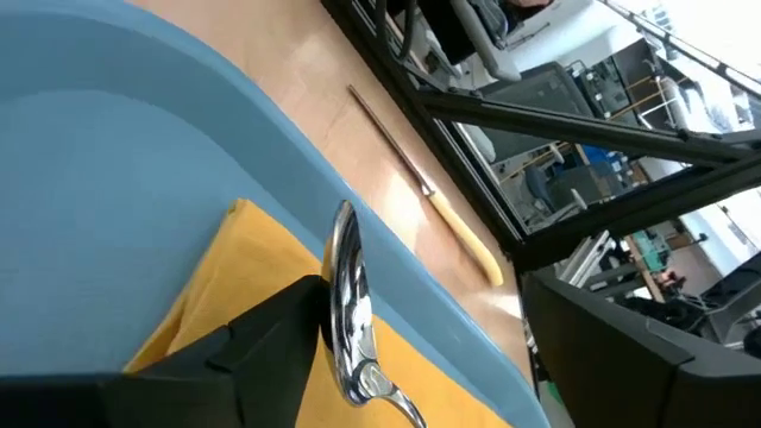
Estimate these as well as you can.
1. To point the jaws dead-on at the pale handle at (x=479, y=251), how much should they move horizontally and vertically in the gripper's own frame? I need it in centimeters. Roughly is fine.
right by 7; down by 9
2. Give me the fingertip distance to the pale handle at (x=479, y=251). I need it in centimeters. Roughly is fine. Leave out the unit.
24
